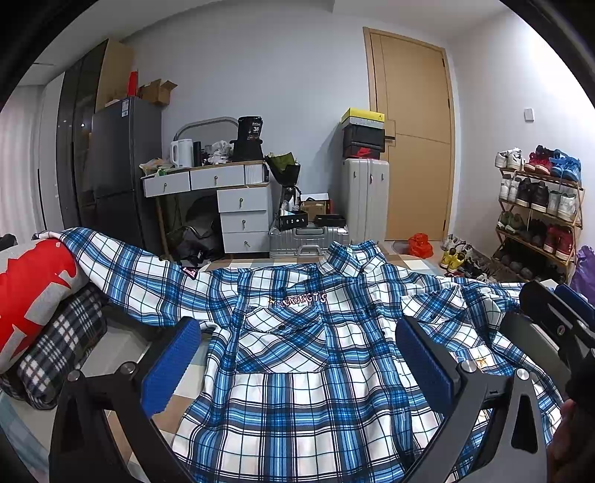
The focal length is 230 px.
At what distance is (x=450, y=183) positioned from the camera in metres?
1.60

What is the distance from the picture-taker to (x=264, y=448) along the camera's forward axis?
16.6 centimetres

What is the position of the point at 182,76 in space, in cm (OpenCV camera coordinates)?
(-94.3, -146.7, 127.7)

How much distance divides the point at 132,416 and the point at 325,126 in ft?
5.88

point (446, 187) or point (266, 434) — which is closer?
point (266, 434)

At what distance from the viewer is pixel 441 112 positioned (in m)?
1.38

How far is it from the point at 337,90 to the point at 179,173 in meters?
1.28

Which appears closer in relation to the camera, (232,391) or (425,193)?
(232,391)

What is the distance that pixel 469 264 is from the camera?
1175mm

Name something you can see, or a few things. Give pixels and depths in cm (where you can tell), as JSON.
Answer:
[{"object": "wooden door", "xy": [412, 138], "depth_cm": 150.3}, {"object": "dark checked blanket", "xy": [63, 342]}, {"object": "pale suitcase", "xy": [366, 197], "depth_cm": 129.7}, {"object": "shoe rack", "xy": [539, 211]}, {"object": "white desk", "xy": [222, 185], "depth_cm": 128.6}, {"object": "grey fridge", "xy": [122, 164], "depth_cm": 113.8}]

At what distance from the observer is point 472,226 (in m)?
1.45

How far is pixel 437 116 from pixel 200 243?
2.13 metres

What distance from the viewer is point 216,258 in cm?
150.5

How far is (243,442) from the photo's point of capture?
0.17 meters

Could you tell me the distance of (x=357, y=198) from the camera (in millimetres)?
1303

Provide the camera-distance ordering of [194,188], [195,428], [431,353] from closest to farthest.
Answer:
1. [431,353]
2. [195,428]
3. [194,188]

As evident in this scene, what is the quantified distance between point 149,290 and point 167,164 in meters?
1.34

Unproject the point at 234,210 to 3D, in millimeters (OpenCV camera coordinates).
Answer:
(-384, -266, 1351)
